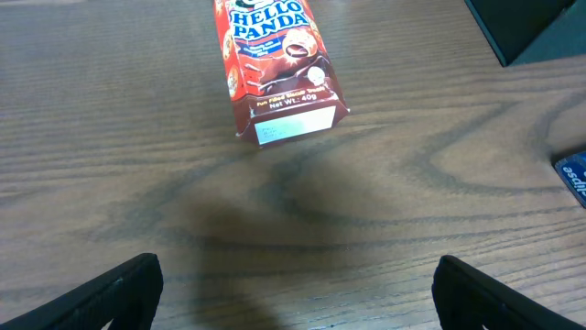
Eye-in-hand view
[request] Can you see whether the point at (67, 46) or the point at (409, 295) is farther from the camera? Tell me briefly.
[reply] My answer is the point at (67, 46).
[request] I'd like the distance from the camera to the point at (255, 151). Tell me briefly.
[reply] The camera is 22.1 centimetres from the point at (255, 151).
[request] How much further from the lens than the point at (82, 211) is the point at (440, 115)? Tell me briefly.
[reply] About 3.5 centimetres further away.
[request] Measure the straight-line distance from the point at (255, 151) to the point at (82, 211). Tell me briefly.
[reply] Approximately 12.4 centimetres.
